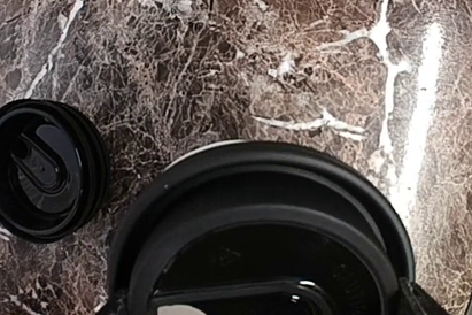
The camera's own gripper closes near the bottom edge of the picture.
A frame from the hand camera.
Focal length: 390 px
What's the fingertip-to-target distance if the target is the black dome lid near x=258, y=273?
The black dome lid near x=258, y=273 is 0.016 metres away.
